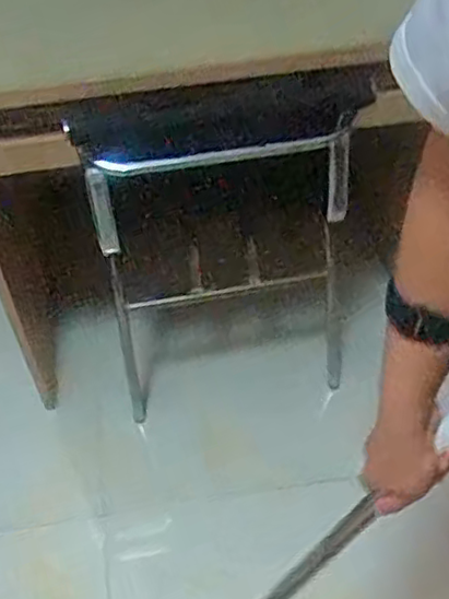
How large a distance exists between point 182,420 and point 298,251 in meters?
0.487

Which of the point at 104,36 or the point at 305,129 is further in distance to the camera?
the point at 104,36

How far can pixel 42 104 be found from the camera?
2.823 feet

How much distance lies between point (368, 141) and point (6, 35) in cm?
58.8

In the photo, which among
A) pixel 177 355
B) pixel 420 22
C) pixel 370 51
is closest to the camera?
pixel 420 22

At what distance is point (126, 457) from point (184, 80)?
33.89 inches

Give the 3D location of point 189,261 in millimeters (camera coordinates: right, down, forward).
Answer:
(-57, -62, 1138)

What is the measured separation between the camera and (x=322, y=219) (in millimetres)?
1132

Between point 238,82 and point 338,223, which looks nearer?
point 238,82

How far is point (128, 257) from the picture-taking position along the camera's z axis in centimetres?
108.8

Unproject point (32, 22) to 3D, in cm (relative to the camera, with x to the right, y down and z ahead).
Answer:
(-30.7, -44.2, 108.7)

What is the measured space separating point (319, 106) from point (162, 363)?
0.761 metres

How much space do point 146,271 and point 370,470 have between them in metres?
0.599

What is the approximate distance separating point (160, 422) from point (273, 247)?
500 mm

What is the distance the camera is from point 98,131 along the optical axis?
2.777 ft

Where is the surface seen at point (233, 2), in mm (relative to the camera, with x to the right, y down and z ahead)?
(14, -478, 1104)

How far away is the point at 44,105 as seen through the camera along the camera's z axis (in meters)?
0.866

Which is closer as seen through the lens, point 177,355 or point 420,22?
point 420,22

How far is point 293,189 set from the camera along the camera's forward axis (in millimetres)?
1081

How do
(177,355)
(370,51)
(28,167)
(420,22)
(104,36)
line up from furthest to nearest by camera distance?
(177,355) > (104,36) > (28,167) > (370,51) > (420,22)

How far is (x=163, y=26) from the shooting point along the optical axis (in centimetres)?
110.3

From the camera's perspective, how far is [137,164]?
863mm

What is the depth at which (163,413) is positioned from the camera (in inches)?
58.11
